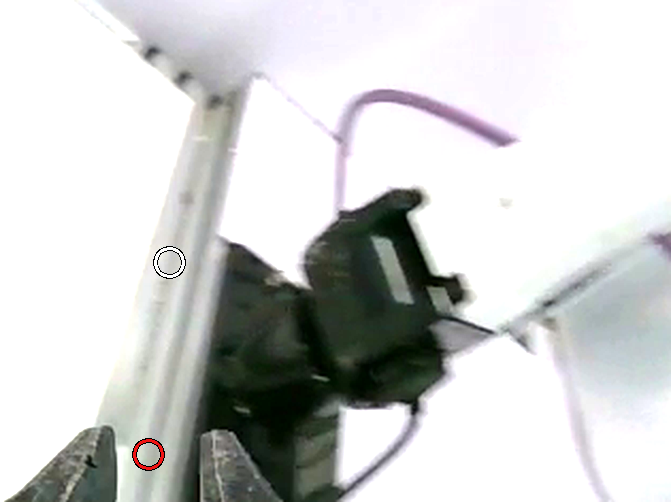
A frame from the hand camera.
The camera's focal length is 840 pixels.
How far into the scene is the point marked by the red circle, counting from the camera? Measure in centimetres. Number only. 39.1
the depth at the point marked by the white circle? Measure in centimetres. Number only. 48.7
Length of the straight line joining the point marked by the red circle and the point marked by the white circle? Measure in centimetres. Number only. 13.3
